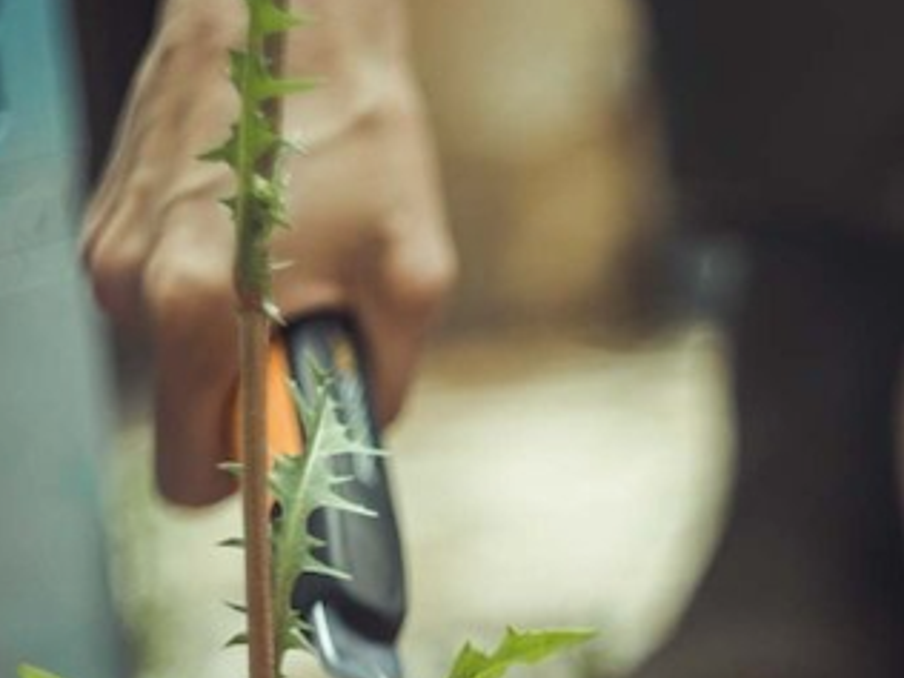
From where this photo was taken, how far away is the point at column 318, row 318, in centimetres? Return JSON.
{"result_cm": 98.9}

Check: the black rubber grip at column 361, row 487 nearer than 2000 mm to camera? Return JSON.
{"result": true}

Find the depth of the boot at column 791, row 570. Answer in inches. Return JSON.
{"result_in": 58.8}

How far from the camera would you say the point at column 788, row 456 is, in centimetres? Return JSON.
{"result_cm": 154.1}

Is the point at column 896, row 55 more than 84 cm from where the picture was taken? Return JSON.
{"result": true}

